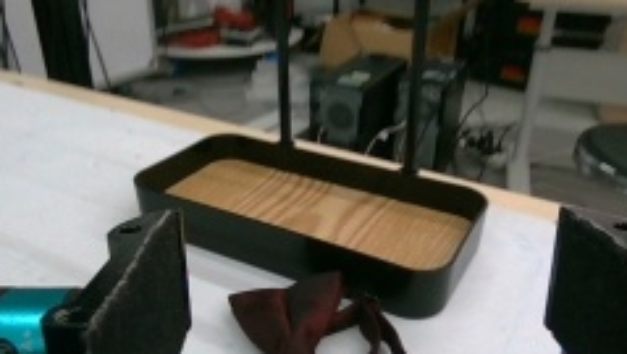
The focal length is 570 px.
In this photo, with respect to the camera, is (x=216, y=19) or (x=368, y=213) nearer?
(x=368, y=213)

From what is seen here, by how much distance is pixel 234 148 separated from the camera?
41.5cm

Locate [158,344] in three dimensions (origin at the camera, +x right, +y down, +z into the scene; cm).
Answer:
(-2.4, 2.7, 8.8)

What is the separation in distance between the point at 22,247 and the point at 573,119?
2.48 meters

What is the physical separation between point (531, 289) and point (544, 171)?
1.82 m

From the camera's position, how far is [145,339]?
8.3 cm

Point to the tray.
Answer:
(187,203)

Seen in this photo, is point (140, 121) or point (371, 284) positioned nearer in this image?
point (371, 284)

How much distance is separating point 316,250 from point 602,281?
0.20 m

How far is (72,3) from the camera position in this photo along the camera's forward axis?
1364mm

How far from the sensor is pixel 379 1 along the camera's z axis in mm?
3297

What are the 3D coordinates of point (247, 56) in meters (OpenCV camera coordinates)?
(-0.335, -0.609, 2.971)

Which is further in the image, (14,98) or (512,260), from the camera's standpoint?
(14,98)

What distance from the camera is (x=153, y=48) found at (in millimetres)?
2546

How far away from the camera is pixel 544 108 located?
8.484 ft

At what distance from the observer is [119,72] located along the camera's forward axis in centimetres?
242.0

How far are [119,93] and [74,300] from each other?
102.13 inches

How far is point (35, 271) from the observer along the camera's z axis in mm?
309
